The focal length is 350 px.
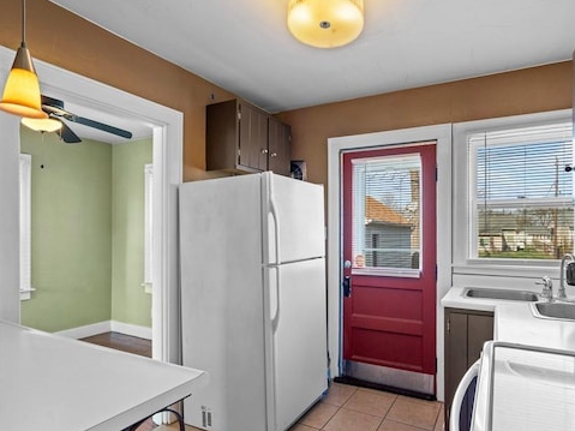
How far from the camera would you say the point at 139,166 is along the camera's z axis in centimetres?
456

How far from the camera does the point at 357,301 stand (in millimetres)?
3049

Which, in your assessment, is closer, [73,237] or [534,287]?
[534,287]

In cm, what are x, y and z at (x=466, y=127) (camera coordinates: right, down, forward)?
(138, -67, 260)

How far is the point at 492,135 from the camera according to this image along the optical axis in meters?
2.53

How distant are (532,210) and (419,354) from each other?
1412 mm

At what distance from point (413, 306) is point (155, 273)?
2002 mm

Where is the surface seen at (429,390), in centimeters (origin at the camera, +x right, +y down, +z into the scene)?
(114, 141, 267)

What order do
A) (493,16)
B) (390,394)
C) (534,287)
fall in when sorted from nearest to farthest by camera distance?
(493,16), (534,287), (390,394)

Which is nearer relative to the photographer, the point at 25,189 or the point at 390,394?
the point at 390,394

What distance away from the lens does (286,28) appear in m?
2.09

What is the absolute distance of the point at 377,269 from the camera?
9.78 feet

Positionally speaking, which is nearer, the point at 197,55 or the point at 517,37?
the point at 517,37

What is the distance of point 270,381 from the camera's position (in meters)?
2.13

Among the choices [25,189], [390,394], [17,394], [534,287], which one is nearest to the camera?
[17,394]

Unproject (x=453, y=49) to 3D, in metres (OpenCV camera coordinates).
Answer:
(1.09, -1.08, 2.25)

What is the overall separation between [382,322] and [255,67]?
2.26 m

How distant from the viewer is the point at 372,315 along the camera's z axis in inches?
117

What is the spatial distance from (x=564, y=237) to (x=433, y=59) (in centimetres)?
154

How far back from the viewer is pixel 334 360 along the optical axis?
309 centimetres

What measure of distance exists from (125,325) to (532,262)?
448 cm

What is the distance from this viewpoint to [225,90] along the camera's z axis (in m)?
3.03

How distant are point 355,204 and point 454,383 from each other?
1615 mm
